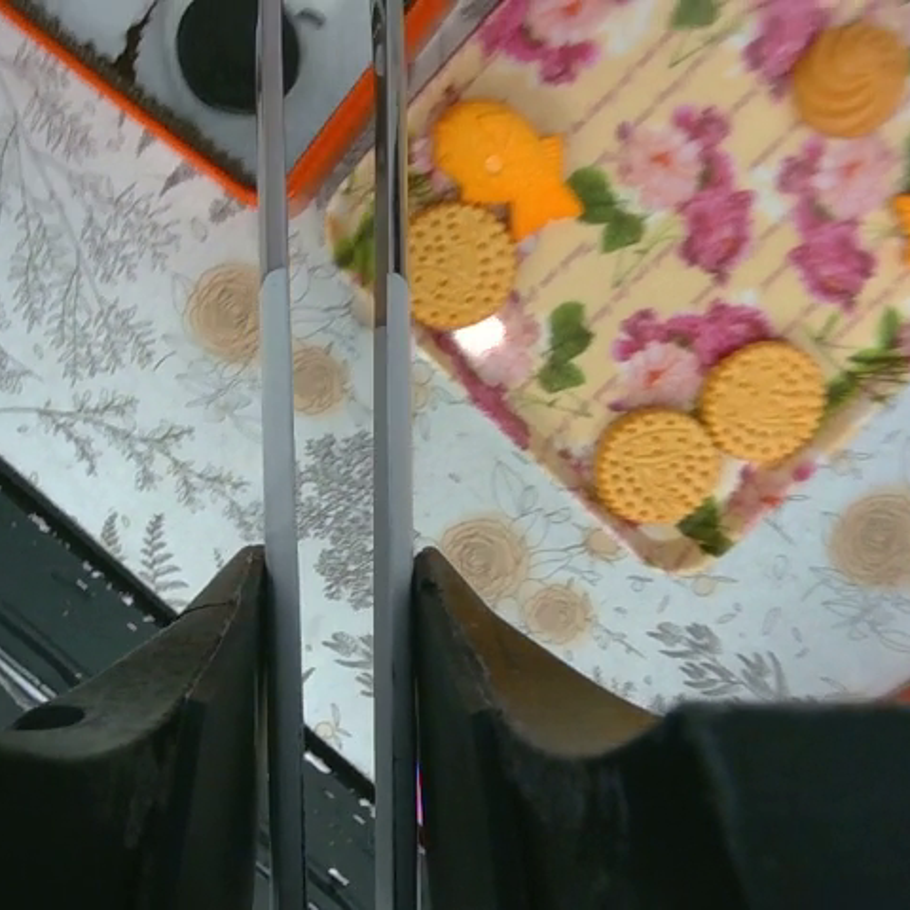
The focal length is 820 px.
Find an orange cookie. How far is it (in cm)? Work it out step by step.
Location: (850, 74)
Endpoints: (808, 50), (896, 109)
Span in pixels = √((896 − 808)² + (109 − 50)²) = 106 px
Real span ≈ 3.9 cm
Distance from the camera = focal length × real span / span in pixels = 820 × 3.9 / 106 = 30.2 cm
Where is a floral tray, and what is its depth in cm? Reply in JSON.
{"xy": [732, 245], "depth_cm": 32.0}
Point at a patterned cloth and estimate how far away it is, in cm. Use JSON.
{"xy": [0, 228], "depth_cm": 33.0}
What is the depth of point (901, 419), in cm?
33.8
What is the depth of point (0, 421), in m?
0.35
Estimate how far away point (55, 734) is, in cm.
6.6
